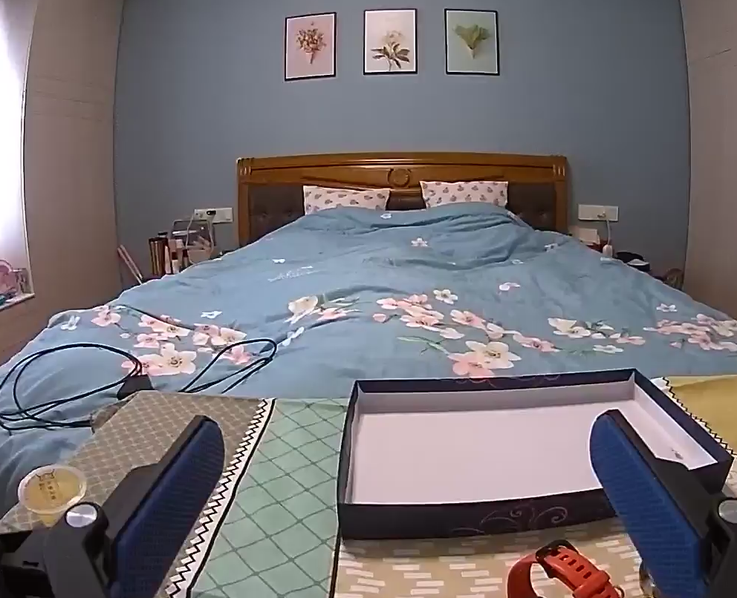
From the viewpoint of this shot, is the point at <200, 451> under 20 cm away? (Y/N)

Y

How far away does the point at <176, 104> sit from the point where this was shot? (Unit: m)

approx. 2.455 m

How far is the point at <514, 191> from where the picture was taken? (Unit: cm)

approx. 225.4 cm

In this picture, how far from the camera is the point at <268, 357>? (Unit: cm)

approx. 79.0 cm

